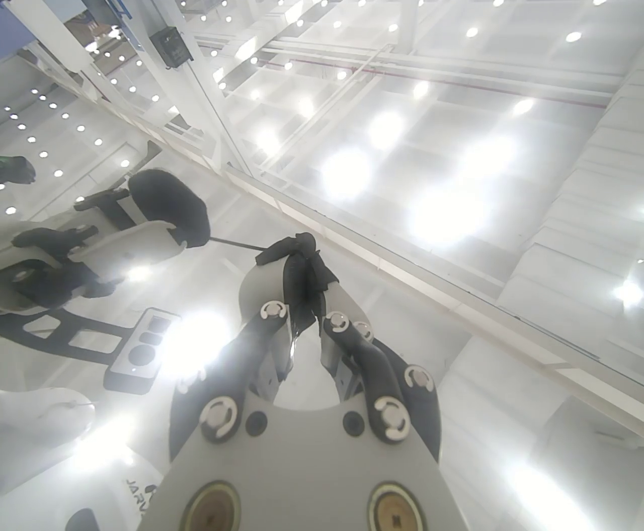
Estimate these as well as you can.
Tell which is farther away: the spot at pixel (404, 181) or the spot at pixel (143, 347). the spot at pixel (404, 181)
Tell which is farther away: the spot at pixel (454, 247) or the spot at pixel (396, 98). the spot at pixel (396, 98)
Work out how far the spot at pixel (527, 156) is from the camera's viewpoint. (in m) approximately 3.84 m
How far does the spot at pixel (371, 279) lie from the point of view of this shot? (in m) approximately 4.56 m
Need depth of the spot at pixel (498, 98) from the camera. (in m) approximately 4.16 m
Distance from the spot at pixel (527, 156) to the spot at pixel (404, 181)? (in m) approximately 1.98 m
